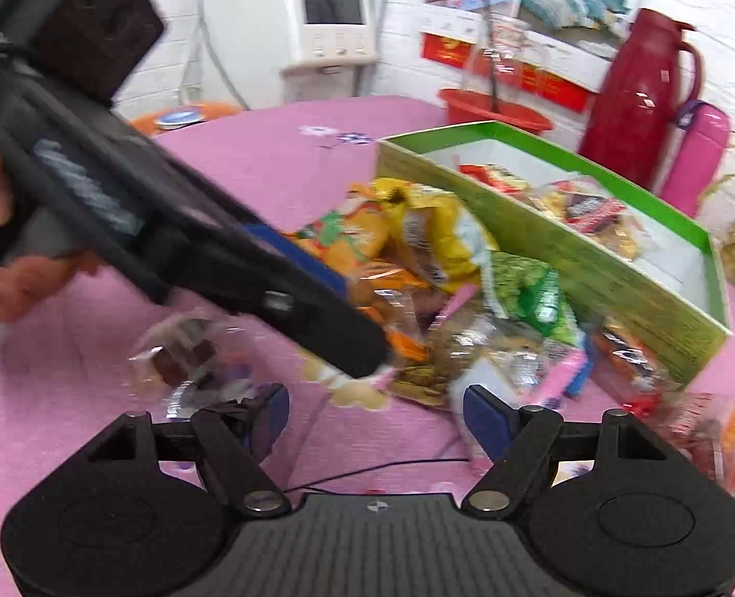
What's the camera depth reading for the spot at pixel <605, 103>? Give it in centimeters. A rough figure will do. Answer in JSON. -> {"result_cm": 41}
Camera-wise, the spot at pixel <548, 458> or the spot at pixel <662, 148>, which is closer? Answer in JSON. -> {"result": "spot at pixel <548, 458>"}
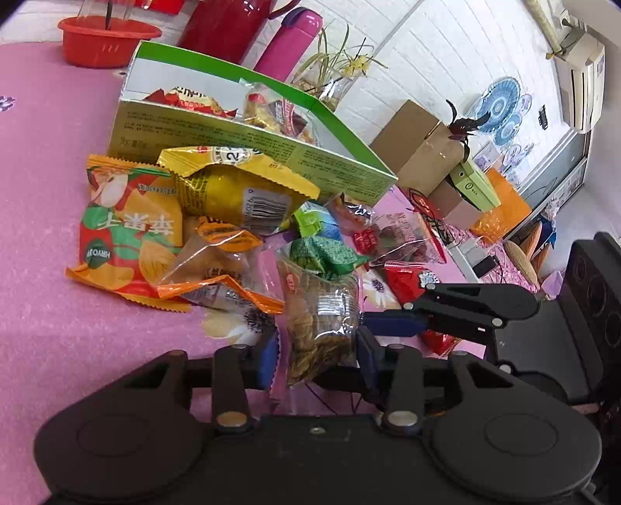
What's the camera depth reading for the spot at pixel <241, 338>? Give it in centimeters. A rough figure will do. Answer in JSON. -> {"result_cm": 15}
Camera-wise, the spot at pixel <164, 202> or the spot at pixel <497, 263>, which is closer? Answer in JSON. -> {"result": "spot at pixel <164, 202>"}
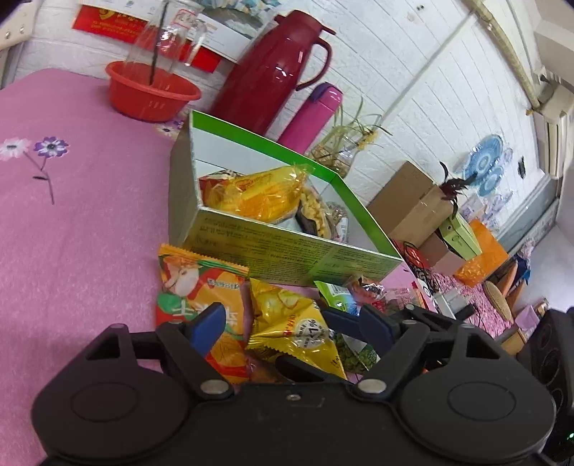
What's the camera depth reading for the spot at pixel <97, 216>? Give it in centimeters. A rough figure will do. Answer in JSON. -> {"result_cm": 18}
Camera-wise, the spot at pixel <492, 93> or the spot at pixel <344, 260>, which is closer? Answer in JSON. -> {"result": "spot at pixel <344, 260>"}
